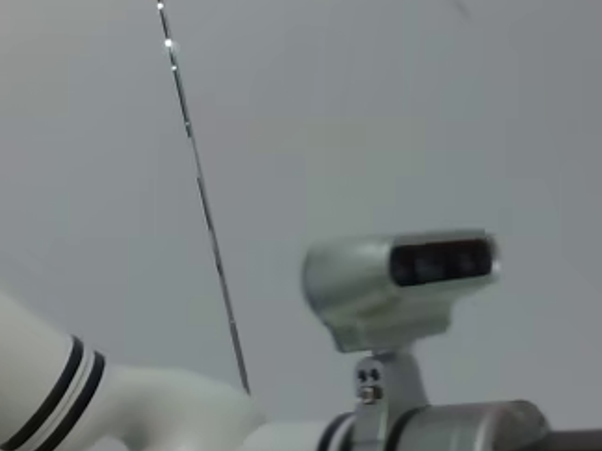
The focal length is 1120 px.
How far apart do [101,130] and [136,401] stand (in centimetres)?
34.9

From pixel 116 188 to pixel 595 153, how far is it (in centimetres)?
41.5

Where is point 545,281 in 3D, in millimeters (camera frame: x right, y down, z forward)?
(210, 48, 966)

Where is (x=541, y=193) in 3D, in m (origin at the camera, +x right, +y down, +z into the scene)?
(0.208, -0.027, 0.967)

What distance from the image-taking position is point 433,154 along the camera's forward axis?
0.945 m

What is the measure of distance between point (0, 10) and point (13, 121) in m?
0.086

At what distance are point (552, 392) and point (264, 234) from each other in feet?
0.938

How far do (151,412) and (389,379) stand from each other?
5.12 inches

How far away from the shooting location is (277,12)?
0.916 m

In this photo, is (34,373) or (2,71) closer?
(34,373)

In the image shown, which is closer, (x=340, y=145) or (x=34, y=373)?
(x=34, y=373)

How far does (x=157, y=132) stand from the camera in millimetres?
890

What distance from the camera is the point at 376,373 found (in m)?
0.539

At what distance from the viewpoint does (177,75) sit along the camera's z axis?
896 millimetres

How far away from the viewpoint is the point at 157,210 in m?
0.888

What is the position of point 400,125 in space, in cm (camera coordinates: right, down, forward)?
(8.3, -8.4, 93.9)

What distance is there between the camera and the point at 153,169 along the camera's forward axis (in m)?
0.888

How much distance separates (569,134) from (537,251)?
106 mm

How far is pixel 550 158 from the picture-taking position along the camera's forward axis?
971mm

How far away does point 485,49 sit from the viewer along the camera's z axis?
95.9 cm

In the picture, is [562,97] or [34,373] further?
[562,97]
